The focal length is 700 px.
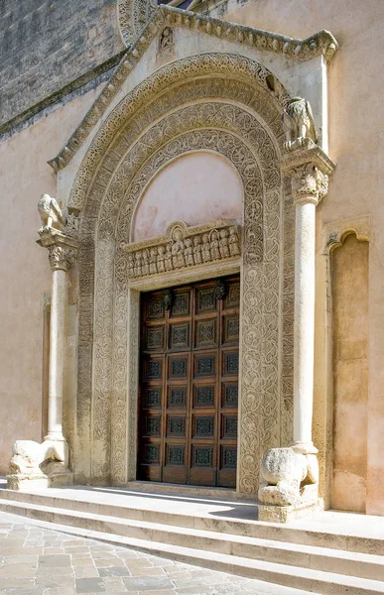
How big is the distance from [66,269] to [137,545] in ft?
13.5

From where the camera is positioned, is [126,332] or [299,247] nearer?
[299,247]

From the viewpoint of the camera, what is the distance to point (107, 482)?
8547 mm

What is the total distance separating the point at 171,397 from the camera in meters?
8.29

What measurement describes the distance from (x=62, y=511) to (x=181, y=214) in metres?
3.60

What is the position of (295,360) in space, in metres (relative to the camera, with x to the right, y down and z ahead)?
(0.95, 0.58, 6.43)

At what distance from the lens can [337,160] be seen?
6734mm

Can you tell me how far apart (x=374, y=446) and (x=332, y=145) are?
2.89 m

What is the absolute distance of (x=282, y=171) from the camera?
6984 mm

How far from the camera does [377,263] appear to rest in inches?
246

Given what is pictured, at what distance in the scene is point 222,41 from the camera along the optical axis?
7.79 m

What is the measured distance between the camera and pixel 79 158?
30.5ft

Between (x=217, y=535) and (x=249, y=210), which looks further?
(x=249, y=210)

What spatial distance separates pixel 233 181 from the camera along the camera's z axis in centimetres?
783

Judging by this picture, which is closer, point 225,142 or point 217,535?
point 217,535

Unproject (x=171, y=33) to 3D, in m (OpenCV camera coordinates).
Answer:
(-0.25, -3.18, 8.39)

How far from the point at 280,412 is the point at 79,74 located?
5920mm

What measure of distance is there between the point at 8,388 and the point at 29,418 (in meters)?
0.73

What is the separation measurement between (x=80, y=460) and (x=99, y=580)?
3.56 m

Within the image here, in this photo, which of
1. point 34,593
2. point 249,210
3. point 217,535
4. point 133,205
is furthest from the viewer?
point 133,205

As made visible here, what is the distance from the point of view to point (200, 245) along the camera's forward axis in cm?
793

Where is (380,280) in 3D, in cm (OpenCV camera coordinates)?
(168, -15, 621)

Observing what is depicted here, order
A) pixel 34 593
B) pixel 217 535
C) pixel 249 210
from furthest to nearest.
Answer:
1. pixel 249 210
2. pixel 217 535
3. pixel 34 593
